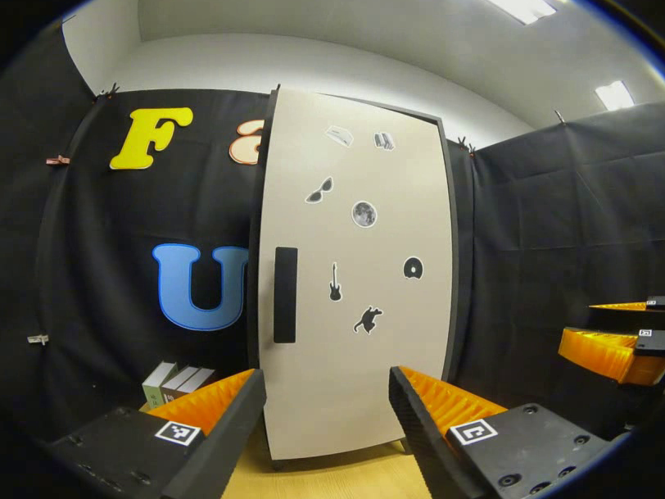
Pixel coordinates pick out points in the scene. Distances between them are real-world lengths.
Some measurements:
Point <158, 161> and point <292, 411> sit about 36.5 inches from each other.
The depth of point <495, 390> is 37.1 inches.
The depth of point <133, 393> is 23.4 inches.
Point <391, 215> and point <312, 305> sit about 9.0 inches from each other.
